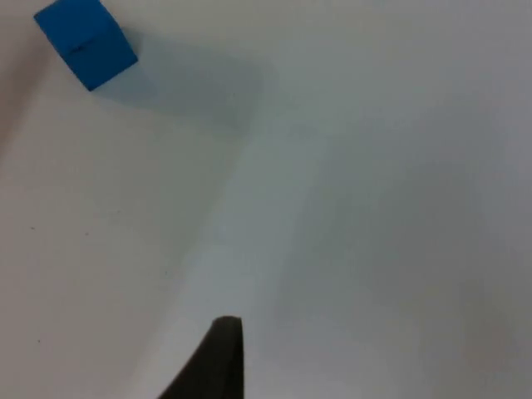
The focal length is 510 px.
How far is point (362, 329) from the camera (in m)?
0.337
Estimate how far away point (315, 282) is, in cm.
35.1
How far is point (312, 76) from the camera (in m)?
0.409
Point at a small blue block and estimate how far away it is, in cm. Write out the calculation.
Pixel: (81, 31)
Opposite edges: (60, 55), (113, 19)
Size in pixels = √((113 − 60)² + (55 − 19)²) = 64 px
Physical size ≈ 4.8 cm
Distance = focal length × physical size ÷ size in pixels = 510 × 4.8 ÷ 64 = 38.2 cm
